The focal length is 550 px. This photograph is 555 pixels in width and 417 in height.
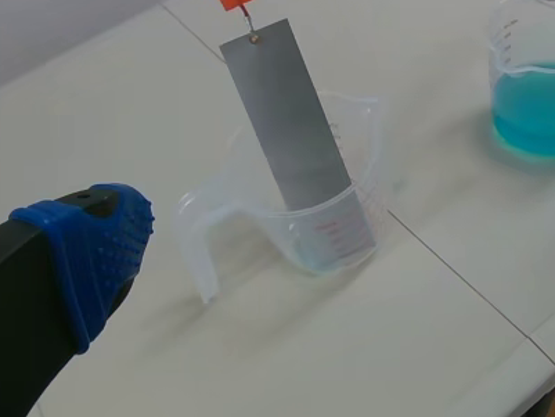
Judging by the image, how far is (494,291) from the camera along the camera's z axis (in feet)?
1.04

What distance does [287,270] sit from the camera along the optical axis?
14.26 inches

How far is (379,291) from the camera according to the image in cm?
33.6

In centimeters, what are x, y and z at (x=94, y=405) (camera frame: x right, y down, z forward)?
(-10.8, 11.7, 33.4)

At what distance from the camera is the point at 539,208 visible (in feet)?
1.12

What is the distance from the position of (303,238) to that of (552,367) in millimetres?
154

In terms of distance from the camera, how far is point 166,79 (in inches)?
20.46

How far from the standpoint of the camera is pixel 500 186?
1.183 ft

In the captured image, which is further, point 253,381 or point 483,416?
point 253,381

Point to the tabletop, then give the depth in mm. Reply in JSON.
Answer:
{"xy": [422, 334], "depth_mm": 313}

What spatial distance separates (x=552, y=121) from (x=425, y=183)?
9.3 cm

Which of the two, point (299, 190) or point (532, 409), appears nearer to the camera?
point (532, 409)

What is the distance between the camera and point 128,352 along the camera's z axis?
352mm

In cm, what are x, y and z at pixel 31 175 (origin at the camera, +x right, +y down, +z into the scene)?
(-21.0, -2.9, 47.9)

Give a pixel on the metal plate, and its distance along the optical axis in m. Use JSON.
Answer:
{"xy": [291, 119], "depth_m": 0.333}

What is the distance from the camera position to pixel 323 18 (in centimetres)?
52.5

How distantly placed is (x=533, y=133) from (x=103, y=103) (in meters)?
0.38

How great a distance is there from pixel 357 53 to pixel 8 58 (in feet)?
1.59

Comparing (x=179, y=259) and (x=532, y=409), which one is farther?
(x=179, y=259)

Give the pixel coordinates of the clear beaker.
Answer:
(346, 227)
